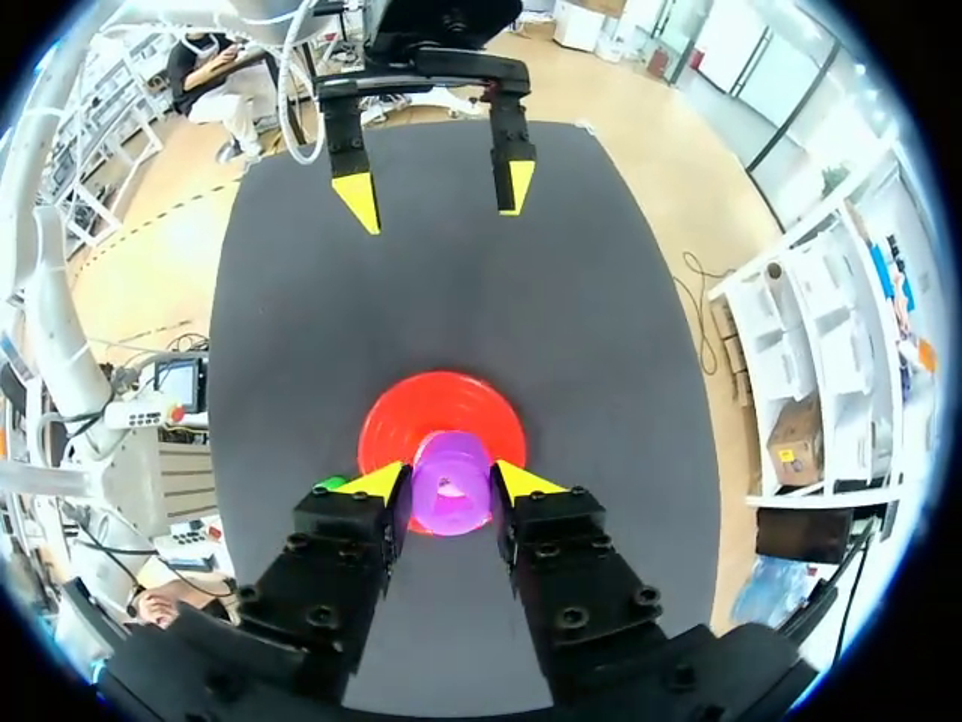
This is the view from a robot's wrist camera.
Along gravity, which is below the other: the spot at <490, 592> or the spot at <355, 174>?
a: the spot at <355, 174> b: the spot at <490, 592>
b: the spot at <490, 592>
